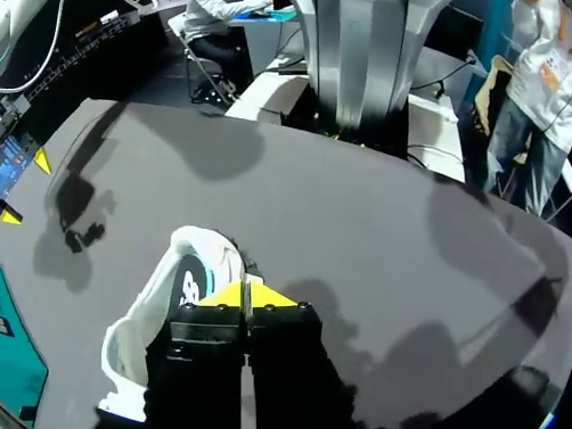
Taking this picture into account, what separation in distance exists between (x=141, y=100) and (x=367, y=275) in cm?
228.4

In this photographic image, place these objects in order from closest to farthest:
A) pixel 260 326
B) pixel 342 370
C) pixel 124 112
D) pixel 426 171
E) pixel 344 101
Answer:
pixel 260 326
pixel 342 370
pixel 426 171
pixel 124 112
pixel 344 101

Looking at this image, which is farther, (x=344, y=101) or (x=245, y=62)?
(x=245, y=62)

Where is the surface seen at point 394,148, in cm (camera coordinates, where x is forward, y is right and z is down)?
(68.1, 34.5, -19.7)

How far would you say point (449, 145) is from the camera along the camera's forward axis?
63.9 centimetres

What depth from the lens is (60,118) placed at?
1.223m

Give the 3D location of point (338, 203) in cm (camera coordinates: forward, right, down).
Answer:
(32.8, 7.3, -1.5)

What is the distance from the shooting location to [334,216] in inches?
12.54

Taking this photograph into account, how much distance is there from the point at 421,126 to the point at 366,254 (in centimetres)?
63.2

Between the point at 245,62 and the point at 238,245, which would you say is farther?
the point at 245,62

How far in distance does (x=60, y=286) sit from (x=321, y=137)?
540 mm

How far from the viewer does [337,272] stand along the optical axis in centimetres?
28.3

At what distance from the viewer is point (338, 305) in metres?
0.264

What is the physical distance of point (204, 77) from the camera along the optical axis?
5.753ft

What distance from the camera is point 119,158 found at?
405 millimetres

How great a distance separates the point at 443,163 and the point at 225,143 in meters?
0.623

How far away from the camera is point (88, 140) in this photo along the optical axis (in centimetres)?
45.2
